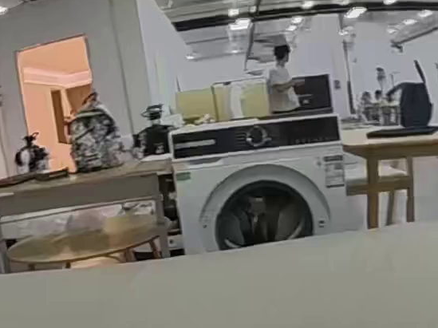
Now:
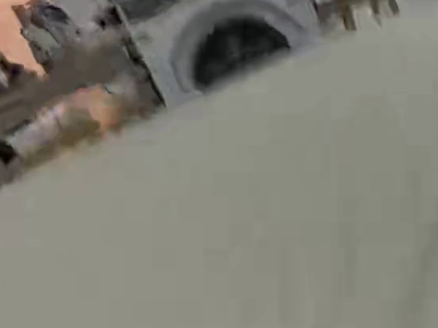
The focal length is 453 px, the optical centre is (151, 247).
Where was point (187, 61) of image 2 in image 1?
[216, 207]
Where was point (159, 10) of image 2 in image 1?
[205, 153]
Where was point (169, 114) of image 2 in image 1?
[195, 257]
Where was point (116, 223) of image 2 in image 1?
out of view
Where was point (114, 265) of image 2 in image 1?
out of view
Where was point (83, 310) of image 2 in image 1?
out of view
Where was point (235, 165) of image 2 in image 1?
out of view
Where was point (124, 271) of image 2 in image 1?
out of view
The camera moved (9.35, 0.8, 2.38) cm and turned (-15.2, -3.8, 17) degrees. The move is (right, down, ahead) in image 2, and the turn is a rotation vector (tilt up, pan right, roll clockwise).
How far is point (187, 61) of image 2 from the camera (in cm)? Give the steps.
Match in image 1: (216, 207)
Lens distortion: too large to triangulate
Estimated depth ≈ 143.7 cm
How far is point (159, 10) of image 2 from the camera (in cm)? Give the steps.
Match in image 1: (205, 153)
Lens distortion: too large to triangulate
Estimated depth ≈ 133.8 cm
